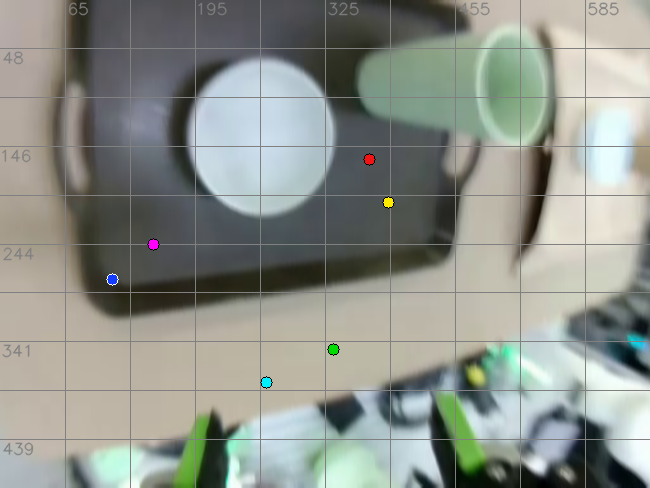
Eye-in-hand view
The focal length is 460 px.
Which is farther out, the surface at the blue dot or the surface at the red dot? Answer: surface at the red dot
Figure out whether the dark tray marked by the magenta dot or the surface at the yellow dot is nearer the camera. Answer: dark tray marked by the magenta dot
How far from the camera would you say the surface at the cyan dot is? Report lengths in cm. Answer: 50.7
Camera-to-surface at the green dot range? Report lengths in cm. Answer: 55.3
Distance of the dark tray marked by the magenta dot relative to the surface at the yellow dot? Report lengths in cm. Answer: 26.4
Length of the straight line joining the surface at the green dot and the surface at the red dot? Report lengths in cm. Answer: 23.3
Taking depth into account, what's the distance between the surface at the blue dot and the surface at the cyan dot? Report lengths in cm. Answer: 22.8
